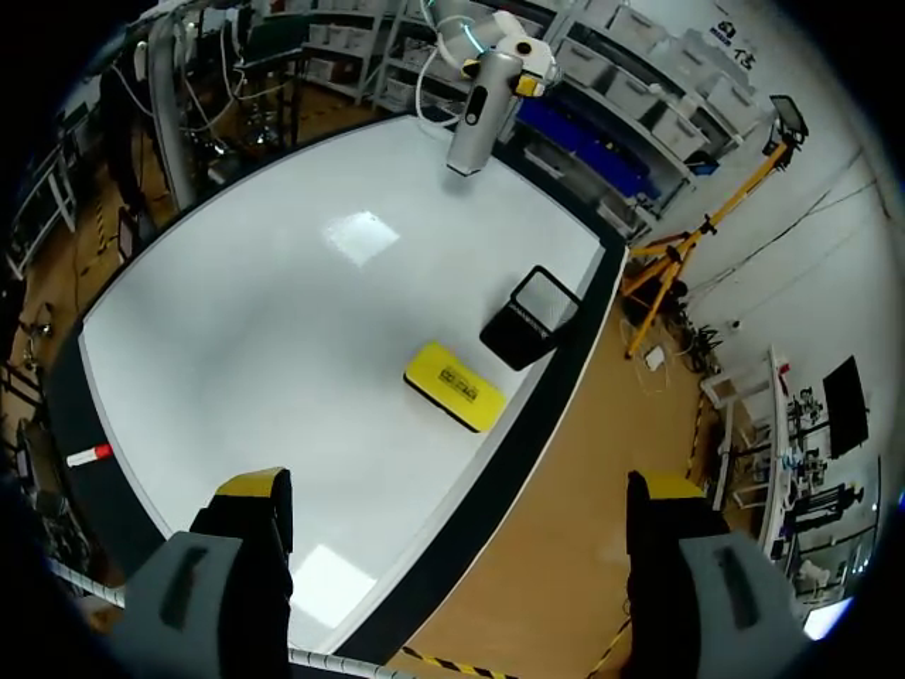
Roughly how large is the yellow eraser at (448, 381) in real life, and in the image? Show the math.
Physical size: about 10.7 cm
Endpoints: (416, 358), (496, 417)
Size in the image = sqrt((496 - 416)^2 + (417 - 358)^2) = 99 px
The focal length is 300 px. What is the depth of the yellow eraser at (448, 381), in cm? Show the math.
Distance = focal length * physical size / size in the image = 300 * 10.7 / 99 = 32.4 cm
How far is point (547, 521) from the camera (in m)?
1.078
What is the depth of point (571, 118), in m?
1.361
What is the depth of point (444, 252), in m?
0.422
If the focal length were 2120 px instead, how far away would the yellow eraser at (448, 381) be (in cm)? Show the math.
Distance = focal length * physical size / size in the image = 2120 * 10.7 / 99 = 229.1 cm
